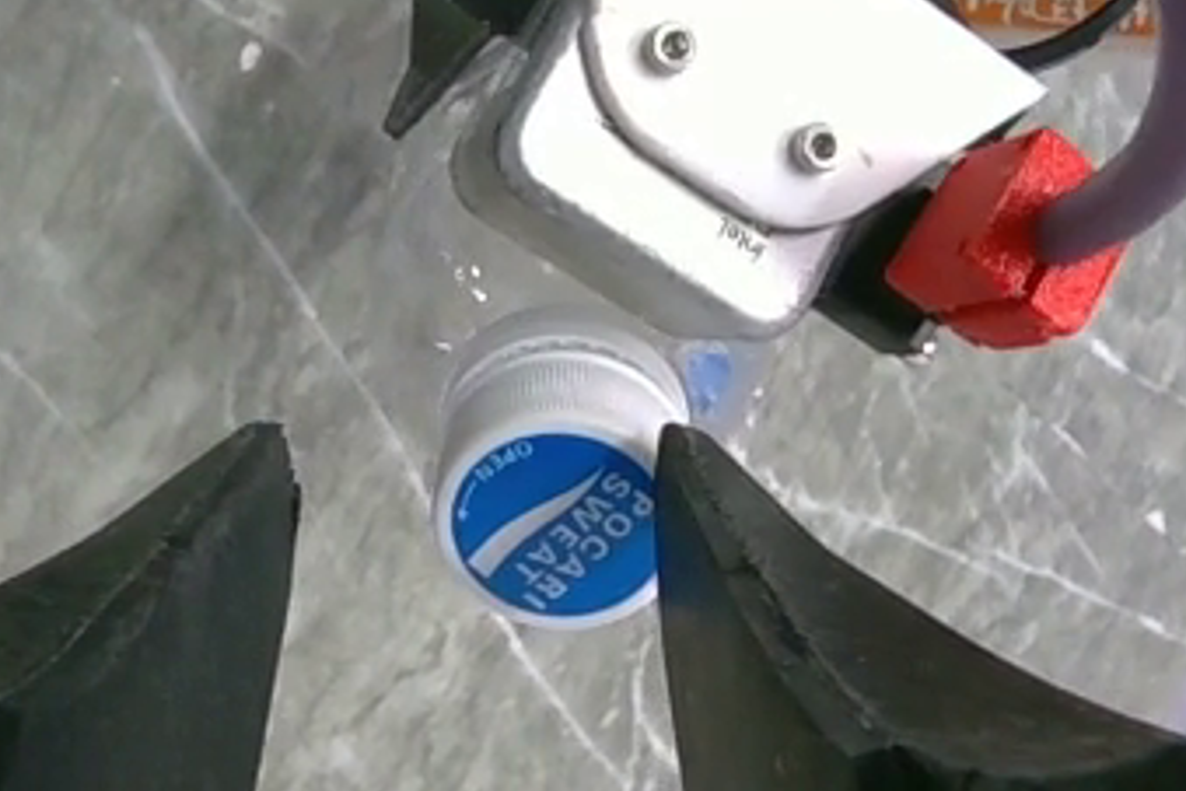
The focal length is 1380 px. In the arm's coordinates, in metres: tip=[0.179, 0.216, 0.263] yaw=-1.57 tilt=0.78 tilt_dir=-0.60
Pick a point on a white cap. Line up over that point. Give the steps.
White cap: at (565, 400)
Where the gripper would land: (443, 443)
Gap right in the image ≈ 0.013 m
Gap up in the image ≈ 0.004 m
Image right, in the arm's axes = (cos(yaw), sin(yaw)) = (cos(-1.57), sin(-1.57)) = (0.001, -1.000)
Image up, in the arm's axes = (-sin(yaw), cos(yaw)) = (1.000, 0.001)
Move = gap right × image right + gap up × image up = 0.013 × (0.001, -1.000) + 0.004 × (1.000, 0.001) = (0.004, -0.013) m
Target = tip + move = (0.179, 0.216) + (0.004, -0.013) = (0.183, 0.203) m
Distance to move = √(0.004² + (-0.013)²) = 0.014 m
Lined up before the move (within 0.02 m)? 0.014 < 0.02, so yes
